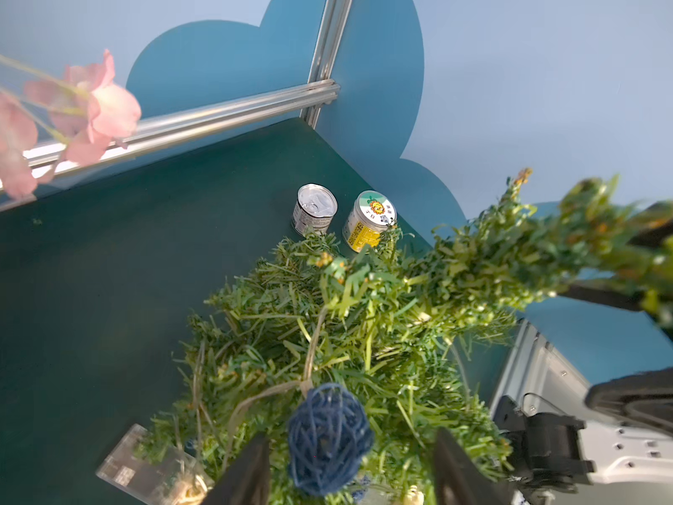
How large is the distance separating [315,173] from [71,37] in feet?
1.26

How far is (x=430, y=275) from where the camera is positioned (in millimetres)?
102

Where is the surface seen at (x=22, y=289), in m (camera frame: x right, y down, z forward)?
(-0.373, 0.041, 0.355)

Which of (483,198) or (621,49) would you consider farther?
(483,198)

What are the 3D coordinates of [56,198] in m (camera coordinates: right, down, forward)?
(-0.389, -0.070, 0.421)

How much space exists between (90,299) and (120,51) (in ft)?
0.98

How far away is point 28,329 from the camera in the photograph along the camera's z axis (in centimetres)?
33.7

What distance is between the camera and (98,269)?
15.46 inches

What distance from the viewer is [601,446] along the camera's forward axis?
33.0 centimetres

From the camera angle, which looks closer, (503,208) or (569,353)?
(503,208)

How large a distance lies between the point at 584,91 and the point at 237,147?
0.59 metres

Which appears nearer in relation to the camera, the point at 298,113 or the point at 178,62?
the point at 178,62

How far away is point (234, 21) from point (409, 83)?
0.31 metres

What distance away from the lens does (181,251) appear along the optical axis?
0.44 m

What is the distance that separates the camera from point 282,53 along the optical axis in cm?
56.8

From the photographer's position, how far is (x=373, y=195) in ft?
1.80

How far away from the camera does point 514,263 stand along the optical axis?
0.259ft

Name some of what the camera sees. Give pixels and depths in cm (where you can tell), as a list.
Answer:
- clear box [145, 467]
- blue ball [328, 437]: 8.6 cm
